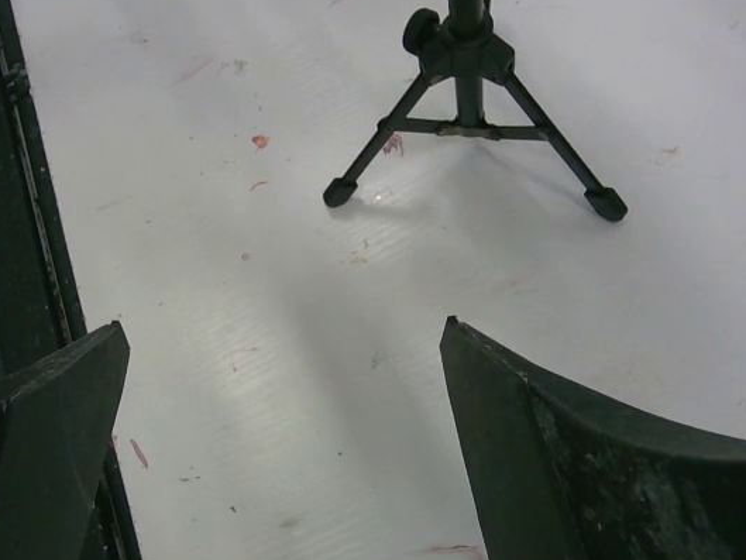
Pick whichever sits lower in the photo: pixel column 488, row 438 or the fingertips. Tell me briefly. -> Pixel column 488, row 438 is lower in the photo.
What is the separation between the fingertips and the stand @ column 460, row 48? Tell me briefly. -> The Euclidean distance from the gripper fingertips to the stand @ column 460, row 48 is 15.3cm.
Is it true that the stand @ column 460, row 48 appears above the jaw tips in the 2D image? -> Yes.
